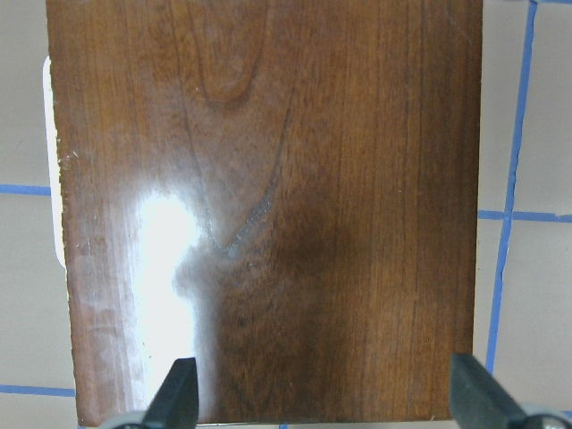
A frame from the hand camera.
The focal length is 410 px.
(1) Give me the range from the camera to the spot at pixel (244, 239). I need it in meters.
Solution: approximately 0.26 meters
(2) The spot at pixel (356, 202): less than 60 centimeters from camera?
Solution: yes
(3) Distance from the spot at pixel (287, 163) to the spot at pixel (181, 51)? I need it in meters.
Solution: approximately 0.09 meters
